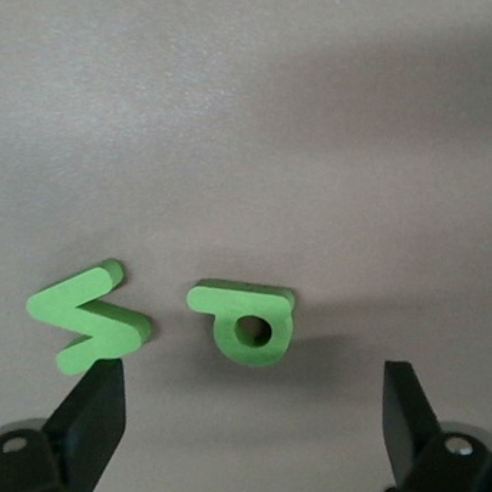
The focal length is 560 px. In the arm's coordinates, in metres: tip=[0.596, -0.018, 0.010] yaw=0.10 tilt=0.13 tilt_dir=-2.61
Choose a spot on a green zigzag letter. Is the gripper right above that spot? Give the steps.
Green zigzag letter: pixel (89, 319)
Spot straight below the gripper: (261, 374)
Gap right in the image ≈ -0.054 m
Gap up in the image ≈ 0.021 m
Image right, in the arm's axes = (cos(yaw), sin(yaw)) = (cos(0.10), sin(0.10)) = (0.995, 0.100)
Image up, in the arm's axes = (-sin(yaw), cos(yaw)) = (-0.100, 0.995)
Move = gap right × image right + gap up × image up = -0.054 × (0.995, 0.100) + 0.021 × (-0.100, 0.995) = (-0.056, 0.015) m
New position = tip + move = (0.596, -0.018) + (-0.056, 0.015) = (0.540, -0.003) m
Distance to move = √((-0.056)² + 0.015²) = 0.058 m
Lined up (within 0.02 m)? 0.058 ≥ 0.02, so no
